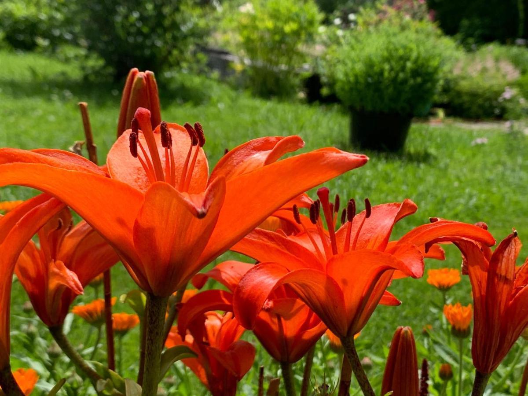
Q: Can you tell me whether the red lily flower at pixel (340, 262) or the thin brown stick at pixel (108, 273) is closer to the camera?
a. the thin brown stick
b. the red lily flower
A: b. the red lily flower
Q: which one is more distant the unopened lily bud at pixel (139, 98) or the drooping petal at pixel (273, 192)
a. the drooping petal
b. the unopened lily bud
A: b. the unopened lily bud
Q: Let's figure out how wide the unopened lily bud at pixel (139, 98) is.
a. 5.5cm
b. 2.3cm
c. 3.5cm
A: b. 2.3cm
Q: distance the unopened lily bud at pixel (139, 98) and the red lily flower at pixel (340, 262)
a. 17.1cm
b. 29.1cm
A: a. 17.1cm
Q: how long is the red lily flower at pixel (340, 262)
a. 27.2cm
b. 13.4cm
c. 19.1cm
d. 9.4cm
A: b. 13.4cm
